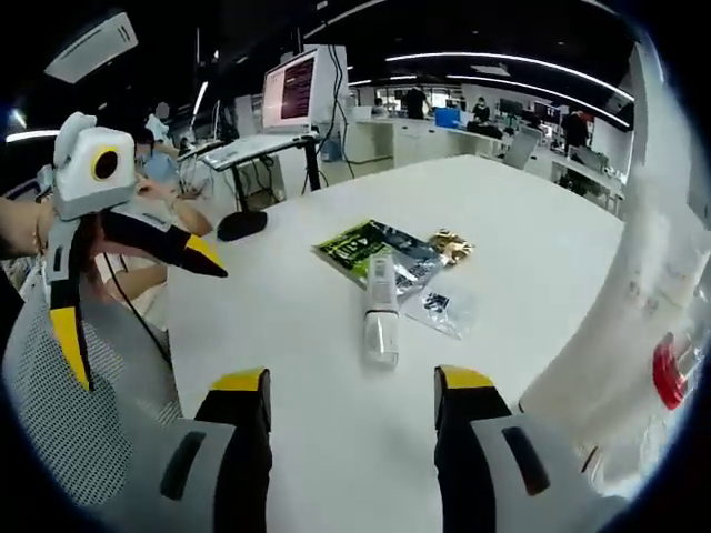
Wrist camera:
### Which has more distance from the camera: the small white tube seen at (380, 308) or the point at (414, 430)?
It's the small white tube seen at (380, 308).

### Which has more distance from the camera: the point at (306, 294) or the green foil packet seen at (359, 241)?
It's the green foil packet seen at (359, 241).

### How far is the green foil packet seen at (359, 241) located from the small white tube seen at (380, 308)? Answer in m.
Around 0.158 m.

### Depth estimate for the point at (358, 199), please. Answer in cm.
That's 47.8 cm.

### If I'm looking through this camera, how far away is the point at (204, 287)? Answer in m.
Depth: 0.285 m.

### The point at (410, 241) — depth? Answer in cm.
About 32.6 cm from the camera.

